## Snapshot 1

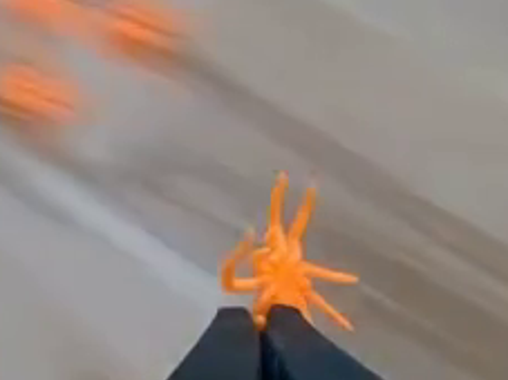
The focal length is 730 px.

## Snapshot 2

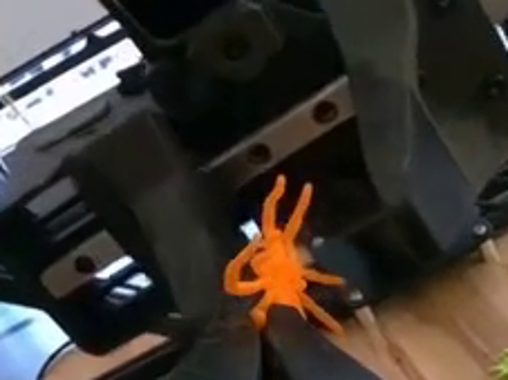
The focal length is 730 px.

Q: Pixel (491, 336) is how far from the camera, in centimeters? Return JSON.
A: {"answer_cm": 49.7}
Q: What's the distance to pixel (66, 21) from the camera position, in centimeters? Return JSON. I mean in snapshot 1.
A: {"answer_cm": 23.5}
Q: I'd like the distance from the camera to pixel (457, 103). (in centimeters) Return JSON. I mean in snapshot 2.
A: {"answer_cm": 17.4}
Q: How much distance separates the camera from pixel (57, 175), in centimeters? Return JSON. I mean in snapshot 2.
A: {"answer_cm": 19.5}
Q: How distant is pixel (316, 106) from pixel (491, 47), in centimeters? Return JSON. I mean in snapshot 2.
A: {"answer_cm": 4.5}
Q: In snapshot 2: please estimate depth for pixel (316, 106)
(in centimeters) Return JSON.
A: {"answer_cm": 19.3}
